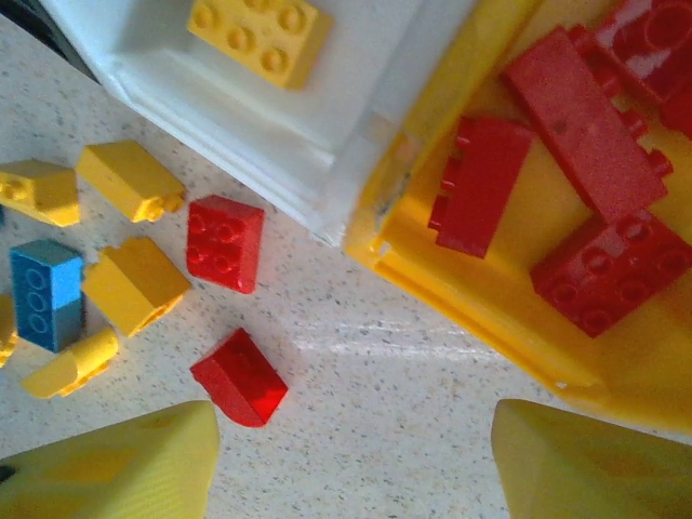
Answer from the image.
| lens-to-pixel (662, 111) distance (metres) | 0.134 |
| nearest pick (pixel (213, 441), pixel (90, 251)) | pixel (213, 441) |
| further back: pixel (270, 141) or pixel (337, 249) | pixel (337, 249) |
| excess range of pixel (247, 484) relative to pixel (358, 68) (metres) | 0.118 |
